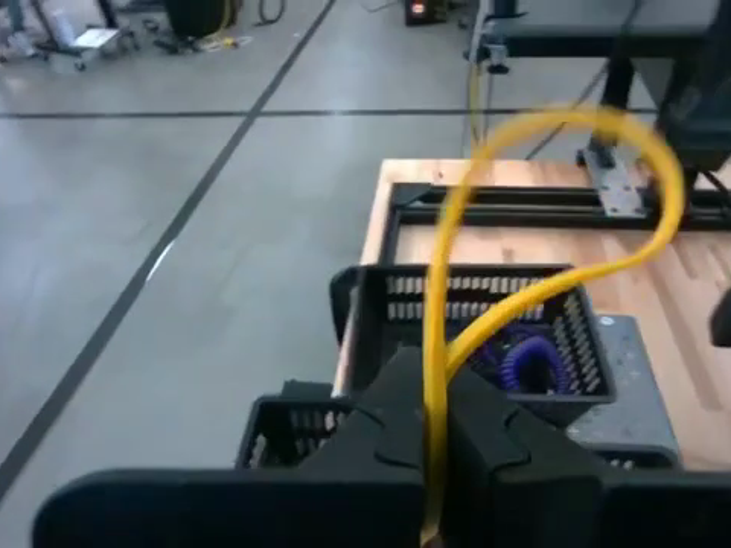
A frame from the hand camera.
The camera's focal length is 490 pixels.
Q1. Can you tell how far the point at (392, 130) is from the camera? Answer in m. Roughly is fine.
A1. about 2.7m

Q2. Which one's further back, the point at (387, 87) or the point at (136, 261)?
A2. the point at (387, 87)

Q3. Report the point-to-point distance between the point at (392, 130) and the point at (136, 261). Answer in m. Roughly is fine.
A3. about 1.5m

Q4. what's the real distance the point at (171, 131) to the point at (387, 87)
Answer in m. Roughly is fine.
A4. about 1.3m

